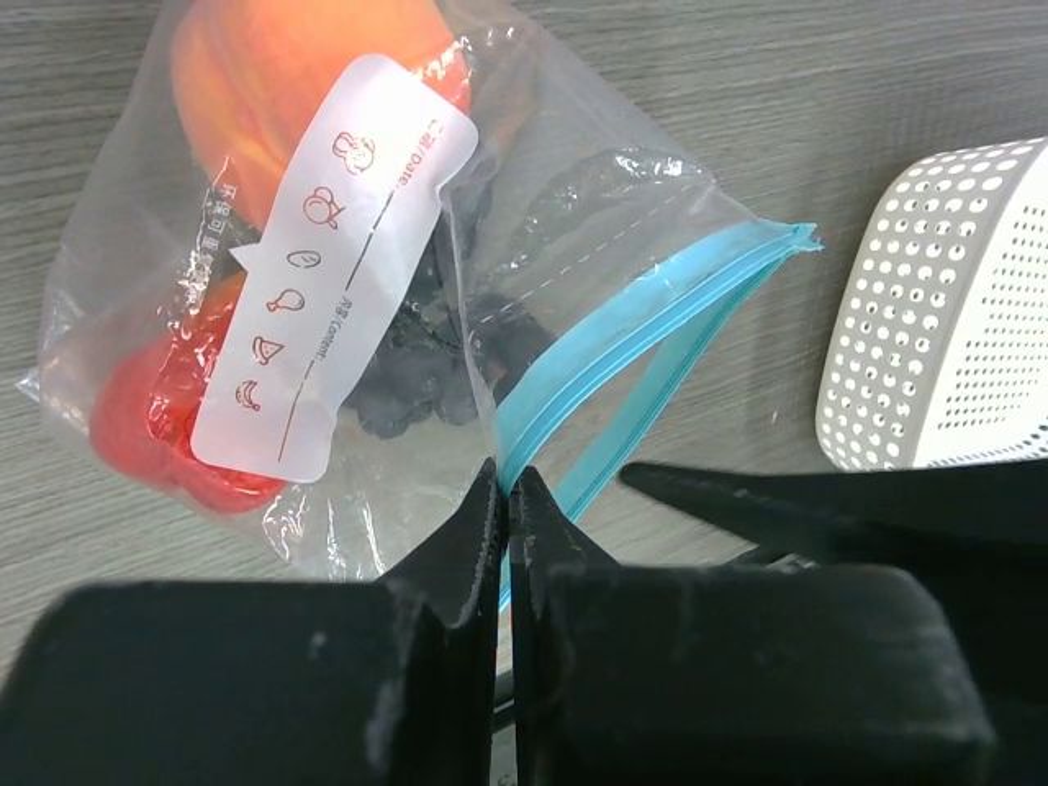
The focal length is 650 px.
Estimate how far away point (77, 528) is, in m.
0.229
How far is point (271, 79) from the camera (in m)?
0.148
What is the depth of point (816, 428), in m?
0.414
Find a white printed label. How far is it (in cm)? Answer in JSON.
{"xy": [333, 262], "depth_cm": 14.6}
